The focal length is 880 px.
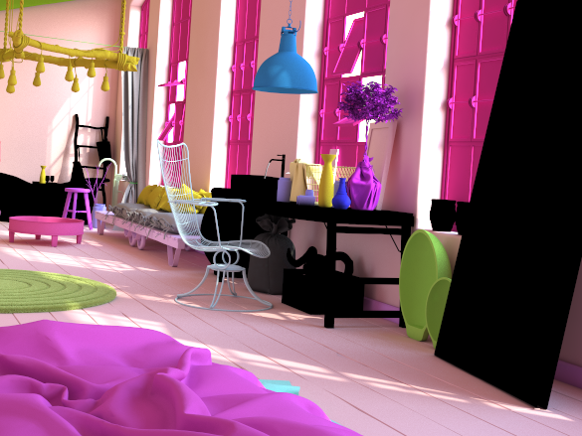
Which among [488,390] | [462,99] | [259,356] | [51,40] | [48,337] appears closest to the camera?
[48,337]

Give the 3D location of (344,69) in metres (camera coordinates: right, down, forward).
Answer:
(0.47, -1.31, 7.73)

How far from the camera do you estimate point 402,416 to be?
4.06 meters

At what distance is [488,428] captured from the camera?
400cm

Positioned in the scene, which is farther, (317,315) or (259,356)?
(317,315)

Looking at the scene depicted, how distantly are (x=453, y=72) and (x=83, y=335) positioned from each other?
4.12m

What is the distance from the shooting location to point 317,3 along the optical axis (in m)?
8.22

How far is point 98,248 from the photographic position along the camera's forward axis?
398 inches

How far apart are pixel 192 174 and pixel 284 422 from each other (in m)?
8.74

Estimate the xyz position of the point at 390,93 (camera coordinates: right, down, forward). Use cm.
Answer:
(71, -89, 636)

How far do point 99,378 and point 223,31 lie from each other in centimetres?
808

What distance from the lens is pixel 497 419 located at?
13.6ft

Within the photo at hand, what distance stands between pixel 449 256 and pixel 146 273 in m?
3.29

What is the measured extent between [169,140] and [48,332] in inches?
393

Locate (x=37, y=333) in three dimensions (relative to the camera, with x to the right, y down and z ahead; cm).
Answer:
(-86, 39, 295)

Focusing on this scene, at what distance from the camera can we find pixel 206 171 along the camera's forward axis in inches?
412

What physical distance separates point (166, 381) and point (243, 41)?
26.7 ft

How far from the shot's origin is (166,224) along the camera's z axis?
30.2 ft

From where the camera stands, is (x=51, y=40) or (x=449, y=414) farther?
(x=51, y=40)

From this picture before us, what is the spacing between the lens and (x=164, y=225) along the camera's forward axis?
9.36 metres

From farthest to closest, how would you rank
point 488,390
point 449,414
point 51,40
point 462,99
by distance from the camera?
1. point 51,40
2. point 462,99
3. point 488,390
4. point 449,414

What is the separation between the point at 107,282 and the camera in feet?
24.6

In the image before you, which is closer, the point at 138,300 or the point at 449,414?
the point at 449,414
